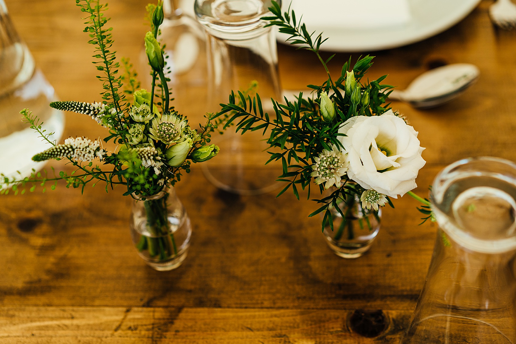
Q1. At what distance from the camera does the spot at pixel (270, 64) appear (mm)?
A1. 549 millimeters or so.

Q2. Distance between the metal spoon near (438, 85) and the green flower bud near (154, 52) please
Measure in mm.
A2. It comes to 336 millimeters.

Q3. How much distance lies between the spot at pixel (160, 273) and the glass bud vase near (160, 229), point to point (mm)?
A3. Around 50 millimeters, point to point.

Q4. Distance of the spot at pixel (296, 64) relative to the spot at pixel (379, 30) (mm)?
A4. Roughly 92 millimeters.

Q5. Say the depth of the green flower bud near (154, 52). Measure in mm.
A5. About 407 millimeters from the camera.

